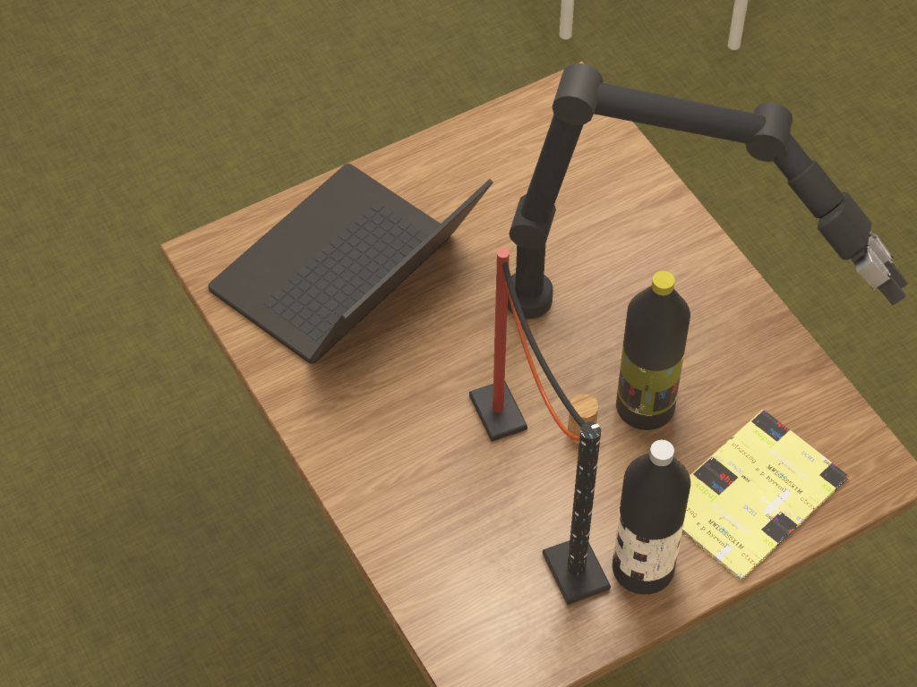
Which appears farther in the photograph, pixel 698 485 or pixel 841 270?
pixel 841 270

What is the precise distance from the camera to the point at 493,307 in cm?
303.7

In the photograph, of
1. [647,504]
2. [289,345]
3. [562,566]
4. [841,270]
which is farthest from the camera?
[841,270]

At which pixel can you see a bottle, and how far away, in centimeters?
(650,520), 258.5 centimeters

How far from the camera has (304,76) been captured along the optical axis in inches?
172.97

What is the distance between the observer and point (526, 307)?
299.8cm

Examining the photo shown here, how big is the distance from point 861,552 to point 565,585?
113.6cm

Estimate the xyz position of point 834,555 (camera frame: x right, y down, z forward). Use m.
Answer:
(0.704, 0.397, 3.700)

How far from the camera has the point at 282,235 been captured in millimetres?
3102

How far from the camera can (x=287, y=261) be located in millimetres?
3072

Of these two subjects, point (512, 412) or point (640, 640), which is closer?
point (640, 640)

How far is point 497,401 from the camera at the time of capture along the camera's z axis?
2884mm

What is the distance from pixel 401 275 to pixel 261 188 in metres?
1.319

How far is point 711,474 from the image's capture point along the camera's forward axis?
2.855 m

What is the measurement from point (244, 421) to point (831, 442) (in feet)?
4.499

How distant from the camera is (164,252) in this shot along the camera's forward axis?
10.179 ft

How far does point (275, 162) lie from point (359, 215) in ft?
3.819

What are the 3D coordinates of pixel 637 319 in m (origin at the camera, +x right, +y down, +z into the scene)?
(0.246, -0.033, 2.723)
